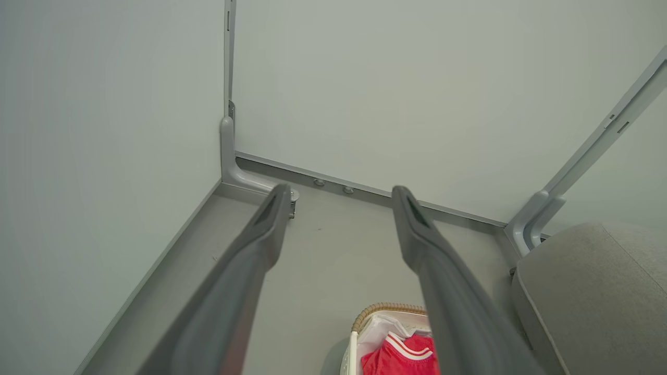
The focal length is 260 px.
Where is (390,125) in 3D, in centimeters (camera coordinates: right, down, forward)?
(13.9, -13.4, 63.2)

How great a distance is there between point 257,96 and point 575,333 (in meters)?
0.791

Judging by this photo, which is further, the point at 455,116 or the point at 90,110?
the point at 455,116

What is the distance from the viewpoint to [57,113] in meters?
0.199

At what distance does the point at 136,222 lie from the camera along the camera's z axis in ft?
1.105

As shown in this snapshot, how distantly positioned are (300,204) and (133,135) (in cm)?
46.4

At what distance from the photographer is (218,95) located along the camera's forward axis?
18.58 inches

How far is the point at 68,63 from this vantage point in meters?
0.196

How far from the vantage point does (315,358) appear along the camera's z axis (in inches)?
17.30

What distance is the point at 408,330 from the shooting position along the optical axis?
42.1 centimetres

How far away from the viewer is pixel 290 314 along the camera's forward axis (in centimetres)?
48.3

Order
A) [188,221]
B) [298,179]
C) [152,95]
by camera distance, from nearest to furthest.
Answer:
[152,95], [188,221], [298,179]

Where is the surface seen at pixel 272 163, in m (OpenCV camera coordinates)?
(-0.171, -0.047, 0.714)

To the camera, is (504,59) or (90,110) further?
(504,59)

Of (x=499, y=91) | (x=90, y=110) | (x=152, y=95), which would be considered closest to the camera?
(x=90, y=110)

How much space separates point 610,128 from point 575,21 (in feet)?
1.014

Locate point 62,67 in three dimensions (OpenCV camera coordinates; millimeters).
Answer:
(-221, -92, 193)

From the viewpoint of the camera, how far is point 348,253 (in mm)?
629

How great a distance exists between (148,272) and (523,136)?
842mm

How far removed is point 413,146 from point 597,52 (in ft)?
1.400

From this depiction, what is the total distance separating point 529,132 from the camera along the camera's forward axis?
619 mm

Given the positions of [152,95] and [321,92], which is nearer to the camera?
[152,95]

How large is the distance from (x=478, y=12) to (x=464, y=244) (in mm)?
603
